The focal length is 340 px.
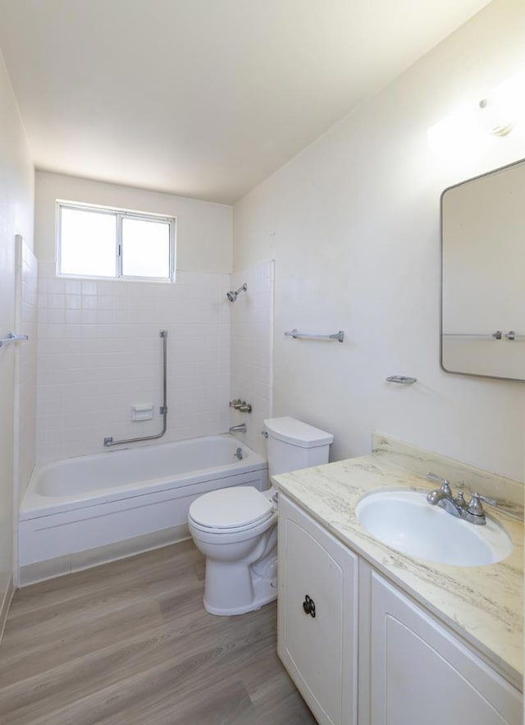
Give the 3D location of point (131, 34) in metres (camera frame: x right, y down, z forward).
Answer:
(-0.50, -1.26, 1.32)

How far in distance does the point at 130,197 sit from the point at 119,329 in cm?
108

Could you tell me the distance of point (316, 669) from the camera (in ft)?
3.77

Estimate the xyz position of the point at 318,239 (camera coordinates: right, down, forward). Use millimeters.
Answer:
(329, -721, 2006)

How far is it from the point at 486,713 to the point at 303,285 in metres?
1.90

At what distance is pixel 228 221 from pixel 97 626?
3.05 metres

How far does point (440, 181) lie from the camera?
1.31 meters

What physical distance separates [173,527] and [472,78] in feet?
8.99

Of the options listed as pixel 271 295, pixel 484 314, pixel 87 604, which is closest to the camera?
pixel 484 314

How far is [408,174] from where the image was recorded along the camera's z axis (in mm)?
1444

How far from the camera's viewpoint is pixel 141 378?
2916 millimetres

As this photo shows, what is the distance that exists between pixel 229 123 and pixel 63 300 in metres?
1.74

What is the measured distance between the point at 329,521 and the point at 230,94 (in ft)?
6.27

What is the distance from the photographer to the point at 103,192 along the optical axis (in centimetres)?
269

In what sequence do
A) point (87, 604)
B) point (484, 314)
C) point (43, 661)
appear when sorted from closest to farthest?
point (484, 314) → point (43, 661) → point (87, 604)

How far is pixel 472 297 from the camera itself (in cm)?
122

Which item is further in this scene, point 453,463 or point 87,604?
point 87,604

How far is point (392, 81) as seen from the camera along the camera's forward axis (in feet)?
4.97

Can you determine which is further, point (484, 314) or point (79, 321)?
point (79, 321)

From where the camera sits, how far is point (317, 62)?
4.73 feet

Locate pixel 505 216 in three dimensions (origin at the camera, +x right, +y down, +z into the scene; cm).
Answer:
(79, -47, 111)

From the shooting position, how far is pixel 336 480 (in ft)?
4.45

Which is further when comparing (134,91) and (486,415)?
(134,91)
